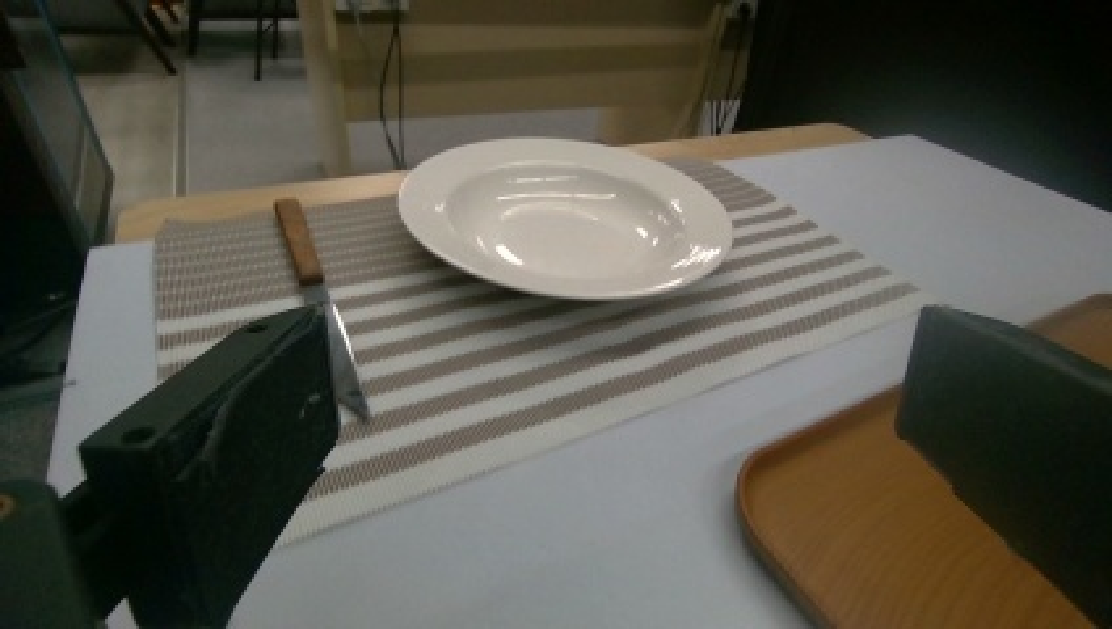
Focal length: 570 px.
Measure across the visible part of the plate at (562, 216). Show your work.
True span ≈ 20.3 cm
Edges: (398, 198), (729, 239)
Span in the image = sqrt((729 - 398)^2 + (239 - 198)^2) = 334 px
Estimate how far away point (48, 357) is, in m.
1.118
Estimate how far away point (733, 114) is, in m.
2.099
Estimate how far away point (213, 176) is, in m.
1.878
